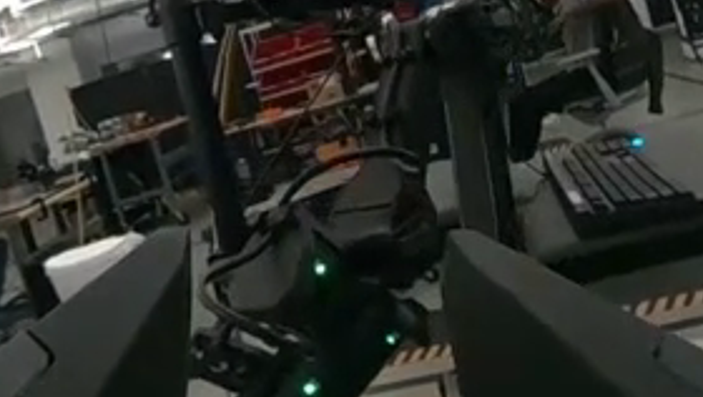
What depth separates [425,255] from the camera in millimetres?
572

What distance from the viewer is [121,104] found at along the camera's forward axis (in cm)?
562.3

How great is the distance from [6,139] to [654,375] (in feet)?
19.562

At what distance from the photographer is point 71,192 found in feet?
17.092

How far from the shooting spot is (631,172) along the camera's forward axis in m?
1.259

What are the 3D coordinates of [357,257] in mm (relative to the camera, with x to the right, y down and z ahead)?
(2, 38, 554)

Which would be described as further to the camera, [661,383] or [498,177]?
[498,177]

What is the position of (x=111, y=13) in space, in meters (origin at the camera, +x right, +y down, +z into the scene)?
(-1.732, -1.330, 5.624)

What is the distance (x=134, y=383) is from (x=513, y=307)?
1.57 inches

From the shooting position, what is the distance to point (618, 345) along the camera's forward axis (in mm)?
77

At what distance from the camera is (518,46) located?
719 mm

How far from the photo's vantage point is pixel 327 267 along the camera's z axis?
51.7 cm

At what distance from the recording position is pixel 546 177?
1411 mm

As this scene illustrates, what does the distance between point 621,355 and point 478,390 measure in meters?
0.026

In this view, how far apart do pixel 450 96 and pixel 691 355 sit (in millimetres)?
633

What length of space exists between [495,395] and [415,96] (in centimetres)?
58.0

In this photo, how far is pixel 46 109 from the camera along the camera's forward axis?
18.237 feet

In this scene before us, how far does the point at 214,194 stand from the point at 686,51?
5.310m

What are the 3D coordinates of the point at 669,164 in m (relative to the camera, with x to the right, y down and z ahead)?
(0.459, -0.054, 1.258)
